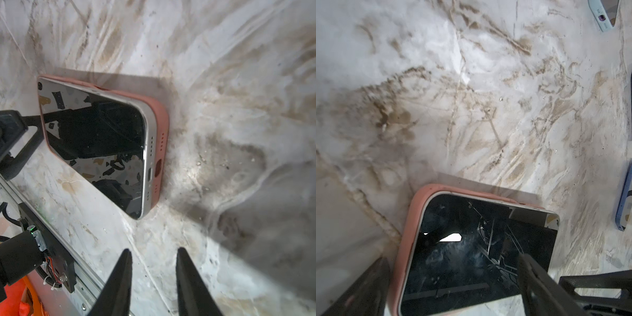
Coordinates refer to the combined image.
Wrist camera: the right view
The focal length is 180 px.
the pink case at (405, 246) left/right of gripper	Left.
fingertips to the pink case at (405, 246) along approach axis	0.6 cm.
